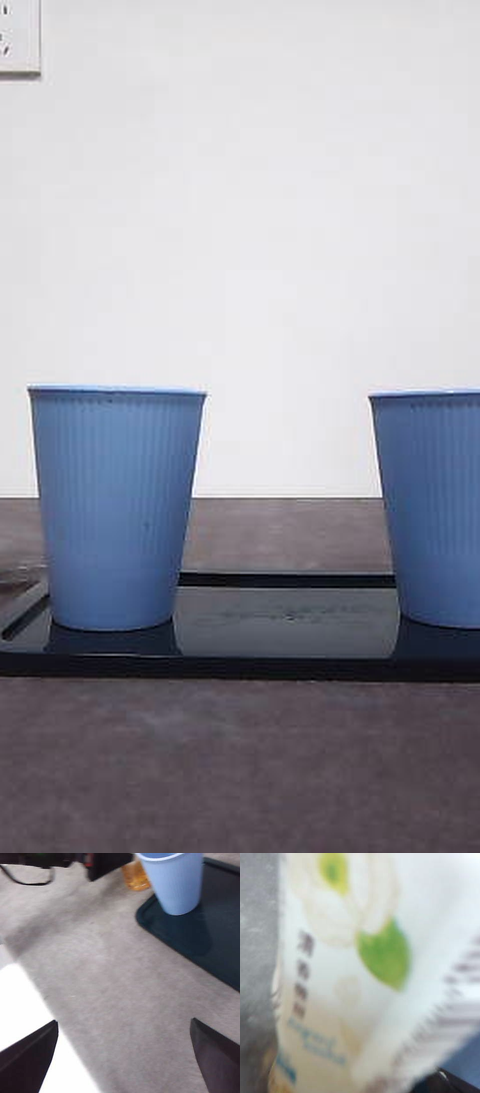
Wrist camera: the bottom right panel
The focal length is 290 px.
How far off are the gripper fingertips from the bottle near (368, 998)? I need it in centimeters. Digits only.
6.6
